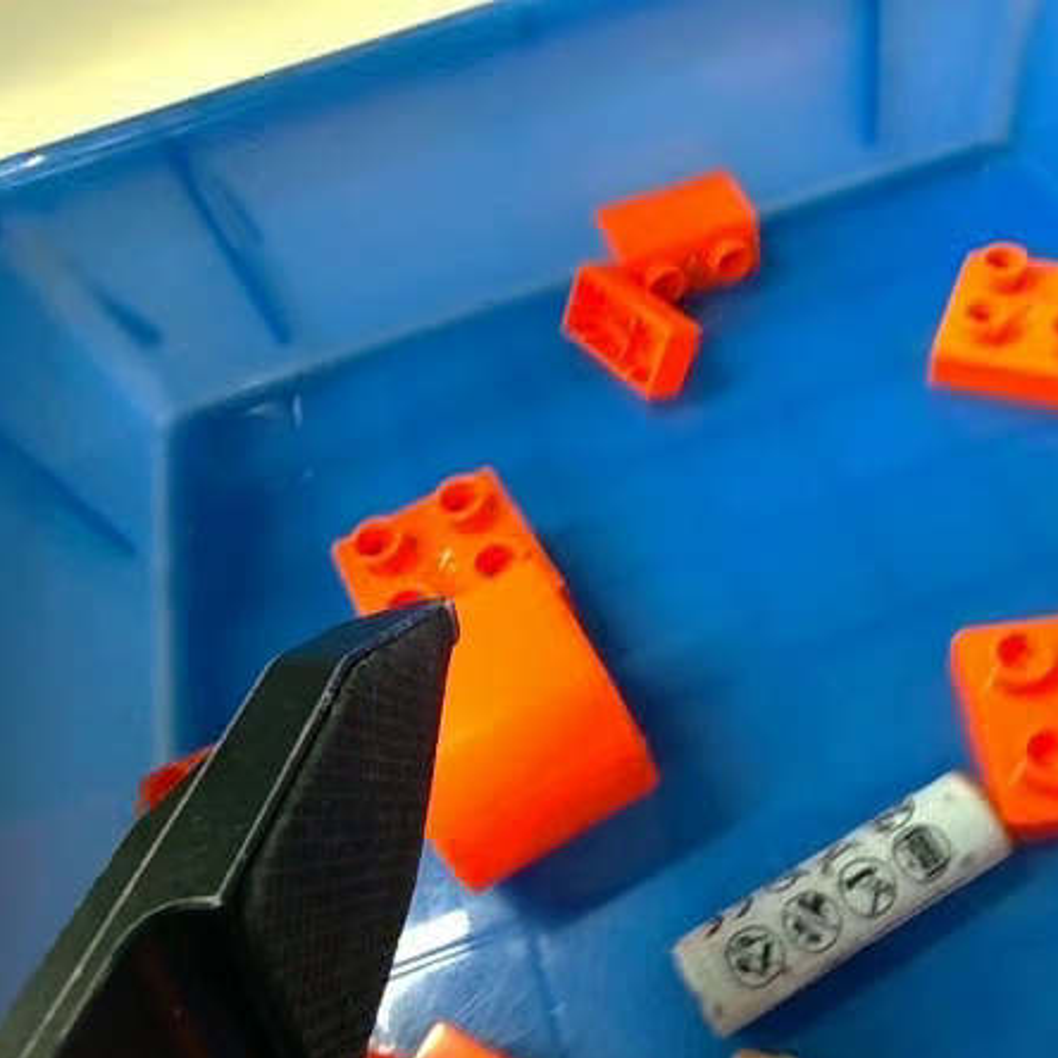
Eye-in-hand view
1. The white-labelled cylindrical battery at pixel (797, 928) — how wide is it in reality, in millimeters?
13 mm
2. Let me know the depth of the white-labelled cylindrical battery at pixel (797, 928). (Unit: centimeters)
13 cm
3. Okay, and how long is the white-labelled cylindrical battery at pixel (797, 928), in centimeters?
5 cm
